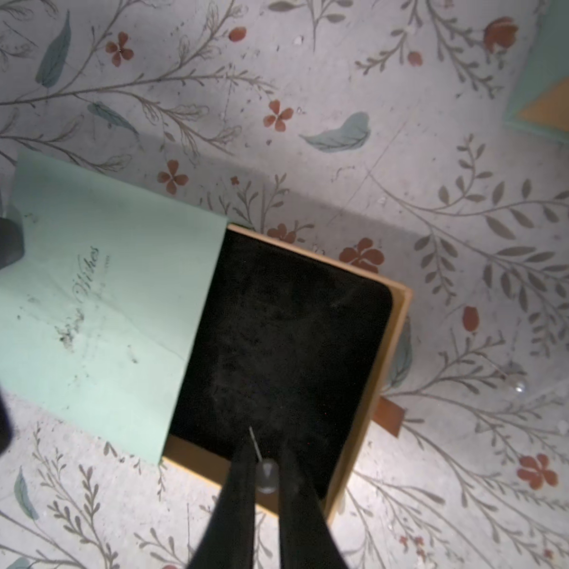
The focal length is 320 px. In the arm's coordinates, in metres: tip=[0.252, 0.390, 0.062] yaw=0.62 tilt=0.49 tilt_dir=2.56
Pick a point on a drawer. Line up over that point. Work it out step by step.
Drawer: at (288, 321)
Where the gripper would land: (288, 416)
Gap right in the picture ≈ 0.001 m
Gap up in the picture ≈ 0.035 m
Picture right, in the arm's axes = (cos(yaw), sin(yaw)) = (cos(0.62), sin(0.62)) = (0.814, 0.581)
Picture up, in the arm's axes = (-sin(yaw), cos(yaw)) = (-0.581, 0.814)
Move = gap right × picture right + gap up × picture up = 0.001 × (0.814, 0.581) + 0.035 × (-0.581, 0.814) = (-0.020, 0.029) m
New position = tip + move = (0.252, 0.390) + (-0.020, 0.029) = (0.232, 0.419) m
Length of the move = √((-0.020)² + 0.029²) = 0.035 m
Lined up to begin with (within 0.02 m)? 0.035 ≥ 0.02, so no
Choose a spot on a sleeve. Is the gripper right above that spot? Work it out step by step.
Sleeve: at (96, 316)
Where the gripper would land: (288, 416)
Gap right in the picture ≈ -0.068 m
Gap up in the picture ≈ 0.037 m
Picture right, in the arm's axes = (cos(yaw), sin(yaw)) = (cos(0.62), sin(0.62)) = (0.814, 0.581)
Picture up, in the arm's axes = (-sin(yaw), cos(yaw)) = (-0.581, 0.814)
Move = gap right × picture right + gap up × picture up = -0.068 × (0.814, 0.581) + 0.037 × (-0.581, 0.814) = (-0.077, -0.009) m
New position = tip + move = (0.252, 0.390) + (-0.077, -0.009) = (0.175, 0.381) m
Length of the move = √((-0.077)² + (-0.009)²) = 0.078 m
Lined up (within 0.02 m)? 0.078 ≥ 0.02, so no
